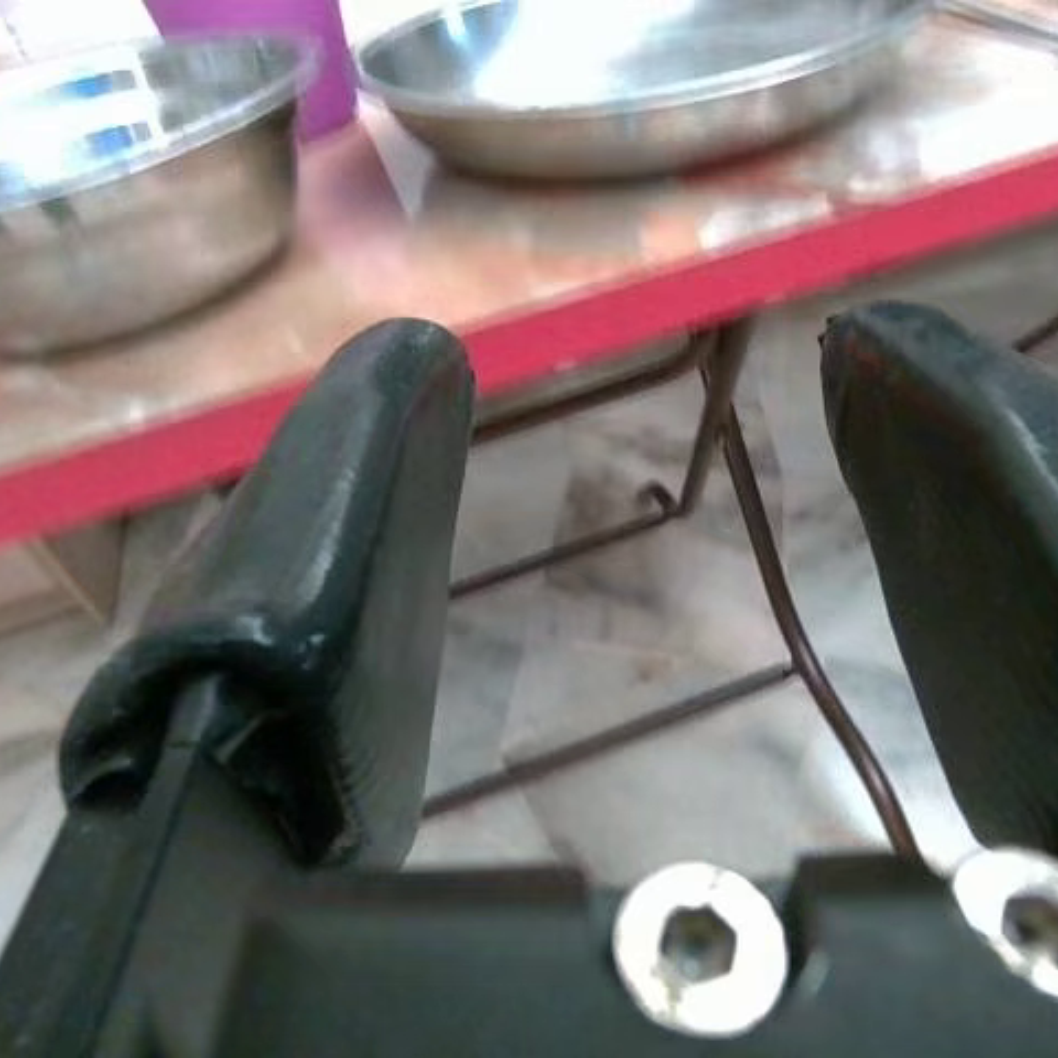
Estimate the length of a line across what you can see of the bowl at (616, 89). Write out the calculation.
Real size ≈ 14.7 cm
Edges: (364, 89), (869, 89)
Apparent size = 869 - 364 = 505 px
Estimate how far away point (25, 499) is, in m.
0.201
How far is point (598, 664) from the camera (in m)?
1.095
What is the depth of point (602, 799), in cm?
92.3
